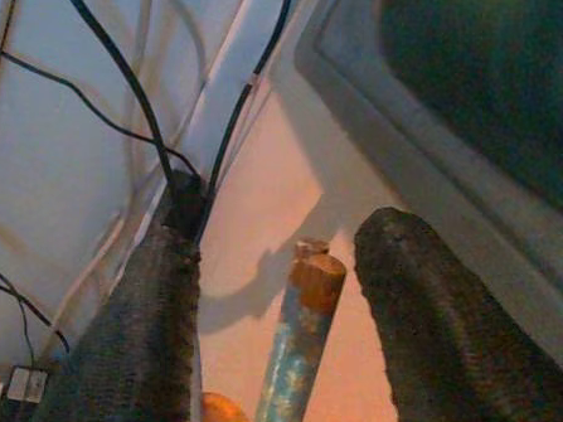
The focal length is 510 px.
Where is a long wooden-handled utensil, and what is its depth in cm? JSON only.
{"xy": [289, 391], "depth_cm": 10.8}
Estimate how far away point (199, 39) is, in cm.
41.2
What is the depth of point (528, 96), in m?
0.295
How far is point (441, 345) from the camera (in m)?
0.069
